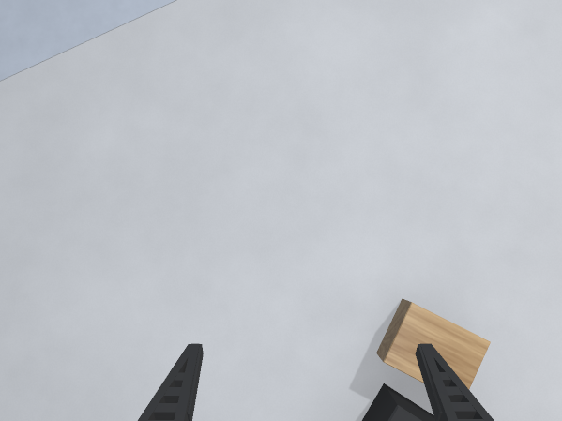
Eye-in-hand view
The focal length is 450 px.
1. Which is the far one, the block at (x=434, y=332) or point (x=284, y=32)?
Point (x=284, y=32).
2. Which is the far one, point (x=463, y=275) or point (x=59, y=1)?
Point (x=59, y=1).
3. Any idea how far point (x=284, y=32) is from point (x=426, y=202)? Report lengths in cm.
13.8 cm.
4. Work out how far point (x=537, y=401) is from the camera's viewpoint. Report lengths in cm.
25.1 cm.
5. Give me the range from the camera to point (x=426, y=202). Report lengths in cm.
26.8 cm.
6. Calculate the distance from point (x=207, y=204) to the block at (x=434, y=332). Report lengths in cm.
14.7 cm.
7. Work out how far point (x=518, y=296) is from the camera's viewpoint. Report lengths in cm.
25.8 cm.
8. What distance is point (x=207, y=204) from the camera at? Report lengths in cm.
27.5 cm.
